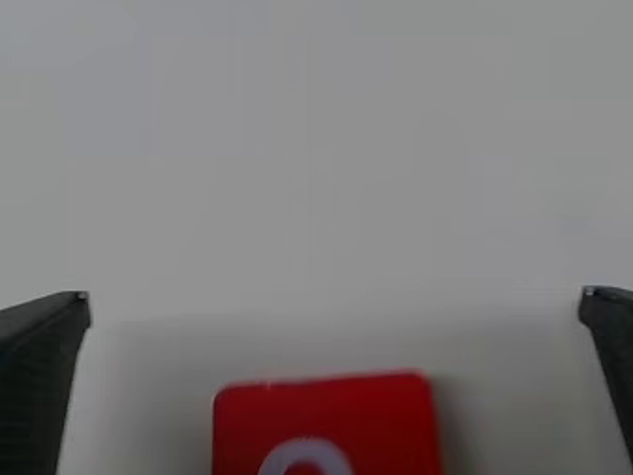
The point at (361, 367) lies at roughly 0.107 m from the camera.
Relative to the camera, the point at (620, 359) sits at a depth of 0.090 m.
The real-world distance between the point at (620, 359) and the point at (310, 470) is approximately 0.040 m.
